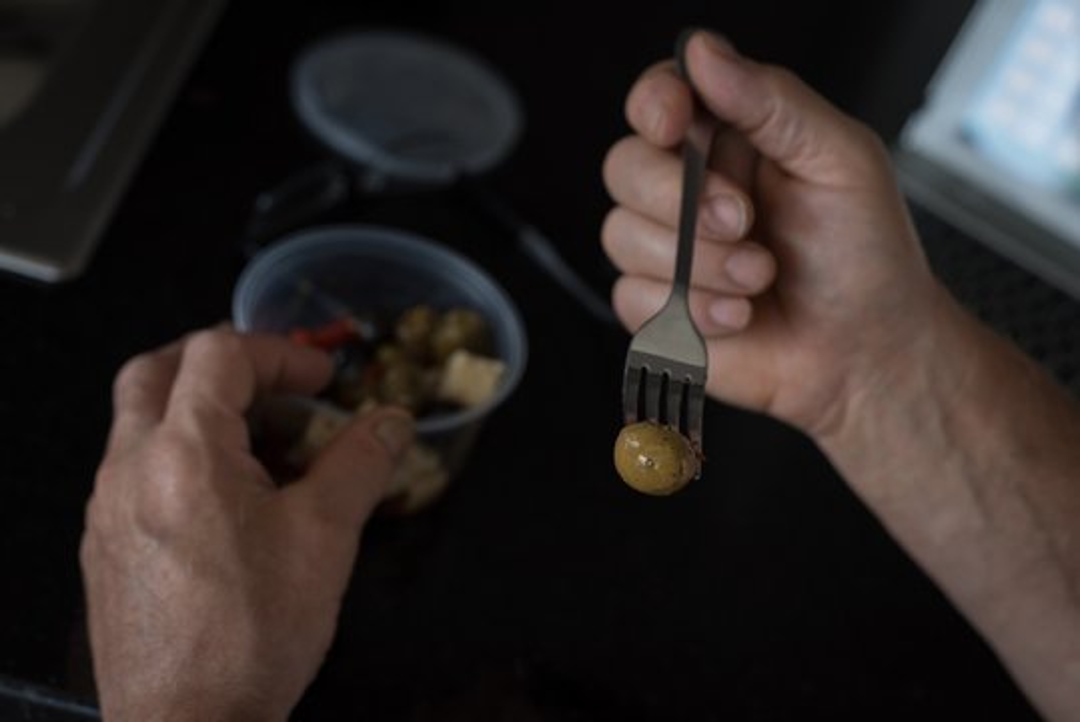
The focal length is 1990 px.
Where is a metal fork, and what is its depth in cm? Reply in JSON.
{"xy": [672, 329], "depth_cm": 59.5}
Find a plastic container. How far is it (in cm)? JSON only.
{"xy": [383, 291], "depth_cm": 77.4}
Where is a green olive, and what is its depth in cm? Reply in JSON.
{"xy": [656, 458], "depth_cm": 58.2}
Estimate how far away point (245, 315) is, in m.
0.719
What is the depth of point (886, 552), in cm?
77.7
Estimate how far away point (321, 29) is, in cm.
93.0
